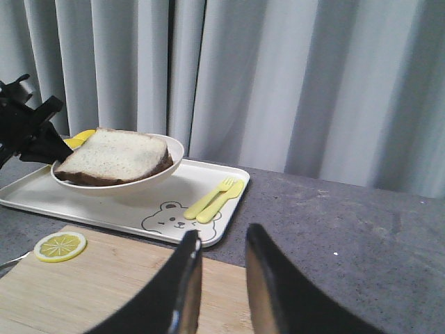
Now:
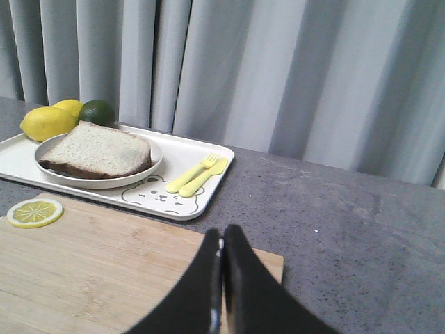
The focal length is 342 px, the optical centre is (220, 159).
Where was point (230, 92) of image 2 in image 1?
[243, 114]
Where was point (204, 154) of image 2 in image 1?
[220, 178]
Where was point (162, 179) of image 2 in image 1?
[180, 206]
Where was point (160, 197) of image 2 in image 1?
[179, 225]
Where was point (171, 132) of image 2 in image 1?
[187, 156]
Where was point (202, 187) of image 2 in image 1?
[219, 212]
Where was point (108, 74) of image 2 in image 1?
[125, 103]
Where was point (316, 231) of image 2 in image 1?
[336, 254]
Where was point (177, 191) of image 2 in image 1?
[195, 217]
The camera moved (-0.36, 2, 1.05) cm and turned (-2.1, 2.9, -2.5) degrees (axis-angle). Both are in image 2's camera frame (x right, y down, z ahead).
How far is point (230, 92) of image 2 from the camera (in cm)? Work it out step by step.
Match in image 1: (243, 114)
Lens distortion: small
Without the rotation = (243, 114) rotated by (2.1, -2.9, 2.5) degrees = (228, 102)
Disparity in y = 102 - 92 = 10 px
Pixels from centre = 102 - 159 = -57 px
Depth = (focal length * move down - pixels from centre * move ahead) / disparity = (342 * 2 - (-57) * 1.05) / 10 = (684 - (-59.85)) / 10 = 743.85 / 10 = 74.4 cm
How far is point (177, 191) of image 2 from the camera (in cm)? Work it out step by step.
Match in image 1: (195, 217)
Lens distortion: small
Without the rotation = (195, 217) rotated by (2.1, -2.9, 2.5) degrees = (175, 203)
Disparity in y = 203 - 191 = 12 px
Pixels from centre = 203 - 159 = 44 px
Depth = (focal length * move down - pixels from centre * move ahead) / disparity = (342 * 2 - 44 * 1.05) / 12 = (684 - 46.2) / 12 = 637.8 / 12 = 53.1 cm
